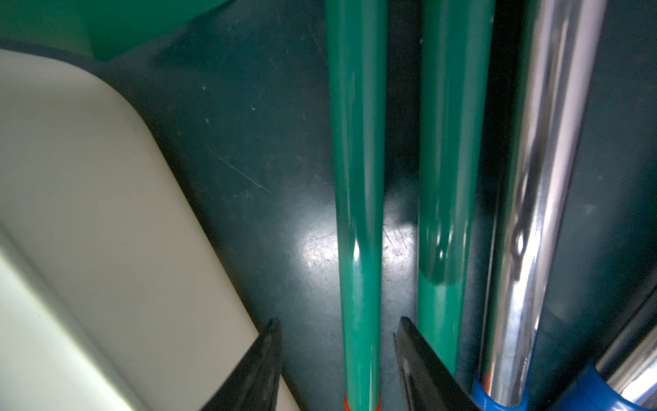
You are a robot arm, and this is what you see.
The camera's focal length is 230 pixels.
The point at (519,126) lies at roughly 3.4 inches from the camera.
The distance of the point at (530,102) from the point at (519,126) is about 0.3 inches.
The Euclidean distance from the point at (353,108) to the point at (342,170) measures 0.9 inches.
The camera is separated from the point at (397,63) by 3.9 inches.
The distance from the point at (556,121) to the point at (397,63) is 2.4 inches.
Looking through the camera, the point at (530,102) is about 3.2 inches away.
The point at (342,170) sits 3.8 inches from the camera.
